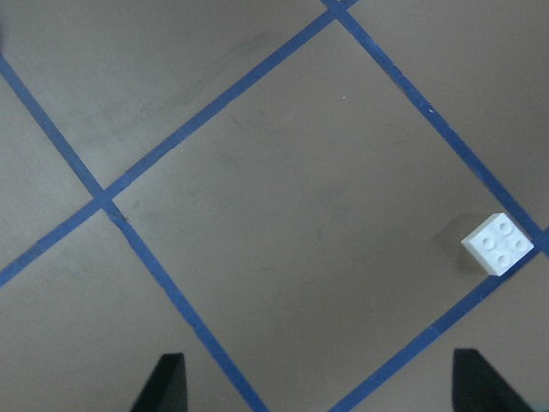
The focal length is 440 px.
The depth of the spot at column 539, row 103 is 0.330 meters.
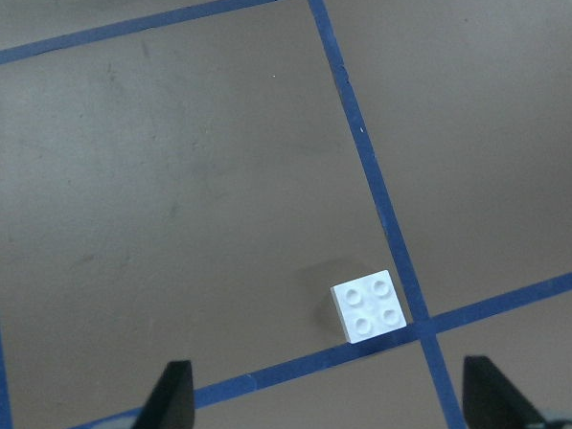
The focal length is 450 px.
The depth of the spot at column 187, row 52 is 0.295 meters.
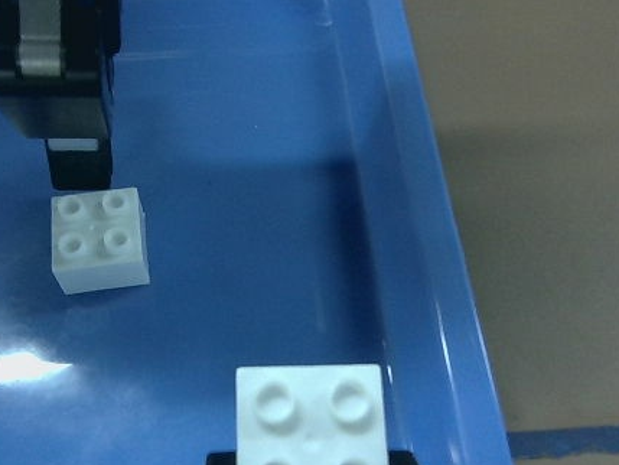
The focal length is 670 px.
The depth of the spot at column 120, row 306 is 0.246 meters.
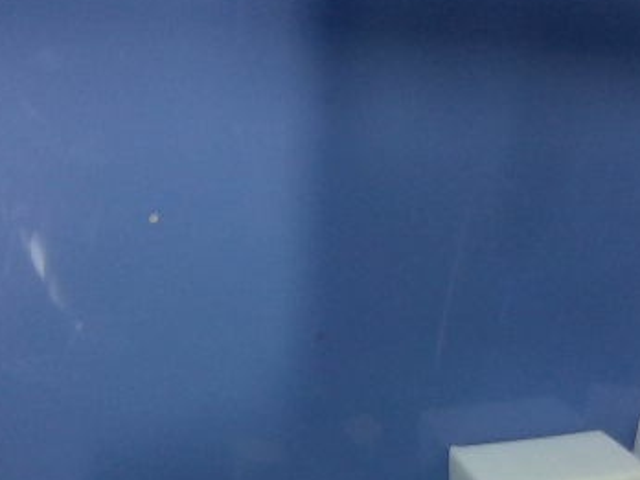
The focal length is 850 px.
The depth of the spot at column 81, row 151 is 0.138 meters.
